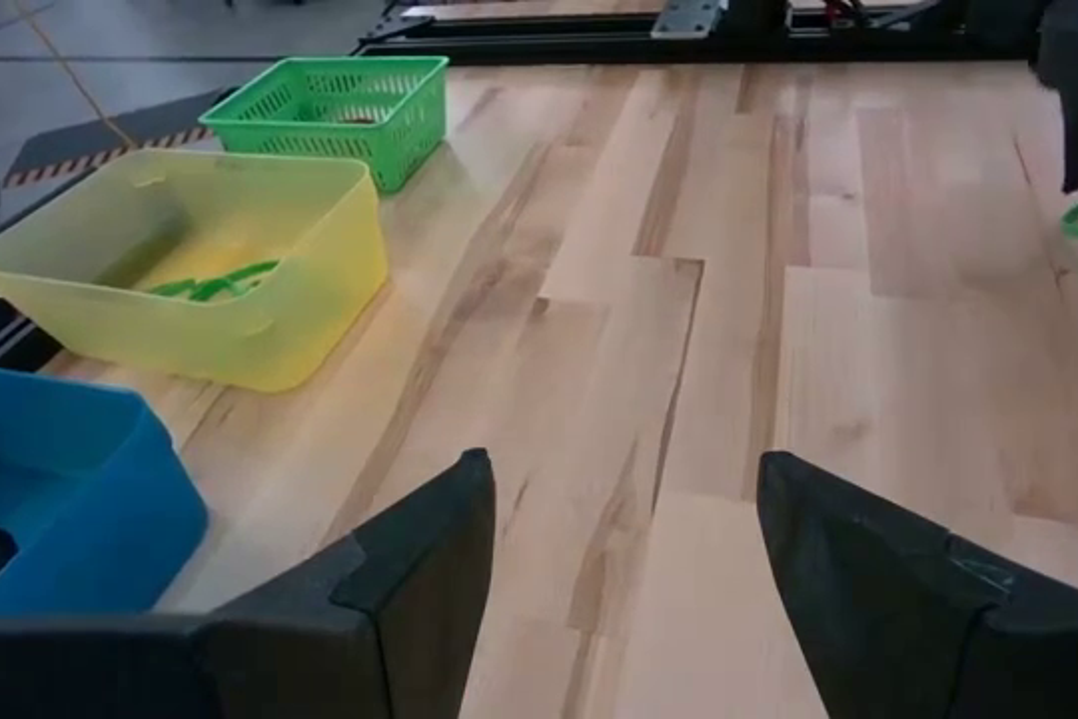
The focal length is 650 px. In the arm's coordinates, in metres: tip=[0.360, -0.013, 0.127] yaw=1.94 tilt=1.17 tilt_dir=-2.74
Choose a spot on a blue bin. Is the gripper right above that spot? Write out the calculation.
Blue bin: pixel (52, 460)
Where the gripper would land: below the image
Error right in the image ~ -0.265 m
Error up in the image ~ 0.123 m
Image right, in the arm's axes = (cos(yaw), sin(yaw)) = (cos(1.94), sin(1.94)) = (-0.361, 0.933)
Image up, in the arm's axes = (-sin(yaw), cos(yaw)) = (-0.933, -0.361)
Move = error right * image right + error up * image up = -0.265 * (-0.361, 0.933) + 0.123 * (-0.933, -0.361) = (-0.019, -0.292) m
Goal = tip + move = (0.360, -0.013) + (-0.019, -0.292) = (0.341, -0.305) m
Distance to move = sqrt((-0.019)**2 + (-0.292)**2) = 0.293 m
Lined up (within 0.02 m)? 0.293 >= 0.02, so no
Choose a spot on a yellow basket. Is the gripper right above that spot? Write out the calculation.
Yellow basket: pixel (180, 216)
Where the gripper would land: below the image
Error right in the image ~ -0.279 m
Error up in the image ~ 0.313 m
Image right, in the arm's axes = (cos(yaw), sin(yaw)) = (cos(1.94), sin(1.94)) = (-0.361, 0.933)
Image up, in the arm's axes = (-sin(yaw), cos(yaw)) = (-0.933, -0.361)
Move = error right * image right + error up * image up = -0.279 * (-0.361, 0.933) + 0.313 * (-0.933, -0.361) = (-0.191, -0.373) m
Goal = tip + move = (0.360, -0.013) + (-0.191, -0.373) = (0.169, -0.386) m
Distance to move = sqrt((-0.191)**2 + (-0.373)**2) = 0.419 m
Lined up (within 0.02 m)? 0.419 >= 0.02, so no
